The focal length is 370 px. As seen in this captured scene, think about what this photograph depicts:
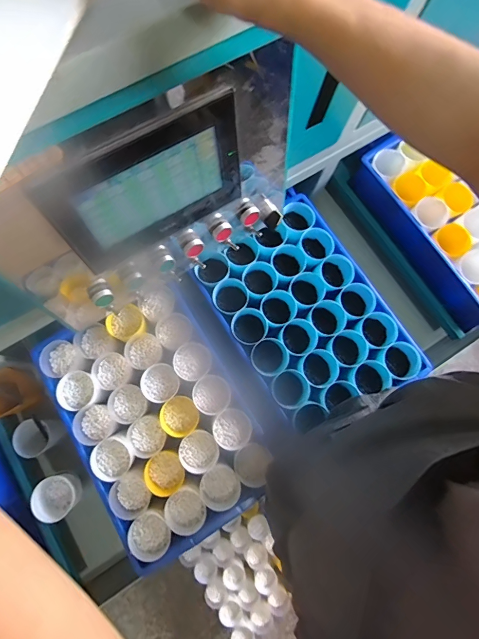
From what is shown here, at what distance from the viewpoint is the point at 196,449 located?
0.626 m

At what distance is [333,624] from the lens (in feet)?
0.738

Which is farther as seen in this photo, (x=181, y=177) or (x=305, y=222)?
(x=305, y=222)

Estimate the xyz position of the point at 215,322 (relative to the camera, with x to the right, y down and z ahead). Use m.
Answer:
(-0.042, 0.004, 0.638)

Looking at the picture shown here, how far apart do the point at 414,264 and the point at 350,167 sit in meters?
0.244

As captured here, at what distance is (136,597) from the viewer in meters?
1.177

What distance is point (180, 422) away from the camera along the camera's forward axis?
2.086 ft

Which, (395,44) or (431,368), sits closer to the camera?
(395,44)

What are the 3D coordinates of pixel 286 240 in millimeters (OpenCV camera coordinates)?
(88, -151, 689)

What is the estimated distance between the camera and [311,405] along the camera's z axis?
0.634 m

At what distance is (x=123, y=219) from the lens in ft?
1.220

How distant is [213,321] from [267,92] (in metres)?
0.378

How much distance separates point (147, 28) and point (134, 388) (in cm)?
50.8

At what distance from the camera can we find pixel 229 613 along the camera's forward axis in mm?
1052

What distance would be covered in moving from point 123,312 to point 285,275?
30.7 centimetres

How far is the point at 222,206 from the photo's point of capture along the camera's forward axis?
45.9 centimetres

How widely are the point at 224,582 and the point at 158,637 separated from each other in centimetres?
31.5

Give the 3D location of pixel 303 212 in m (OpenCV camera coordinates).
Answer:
(0.125, -0.210, 0.708)

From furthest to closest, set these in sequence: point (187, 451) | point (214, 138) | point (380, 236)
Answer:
point (380, 236) → point (187, 451) → point (214, 138)

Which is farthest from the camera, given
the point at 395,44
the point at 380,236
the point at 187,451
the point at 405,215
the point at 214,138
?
the point at 380,236

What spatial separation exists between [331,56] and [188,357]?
49.2 centimetres

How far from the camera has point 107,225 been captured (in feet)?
1.200

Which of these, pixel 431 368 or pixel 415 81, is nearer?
pixel 415 81
